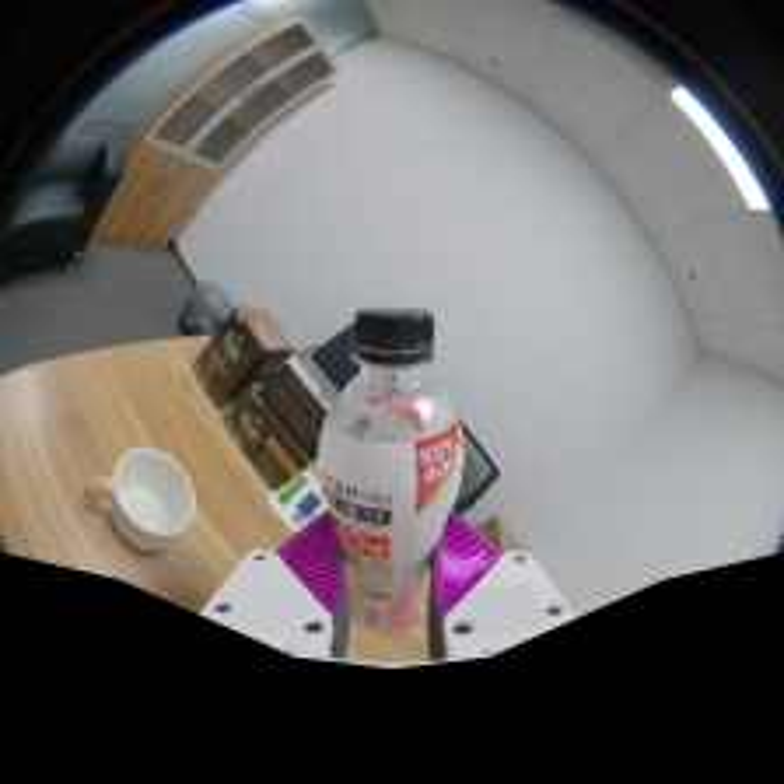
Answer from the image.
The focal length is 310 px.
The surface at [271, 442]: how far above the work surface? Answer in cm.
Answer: 6.4 cm
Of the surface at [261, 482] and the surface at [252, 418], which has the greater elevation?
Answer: the surface at [252, 418]
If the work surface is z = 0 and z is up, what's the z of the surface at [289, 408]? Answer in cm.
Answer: 12.5 cm
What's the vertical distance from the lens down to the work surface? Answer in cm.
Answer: 35.2 cm
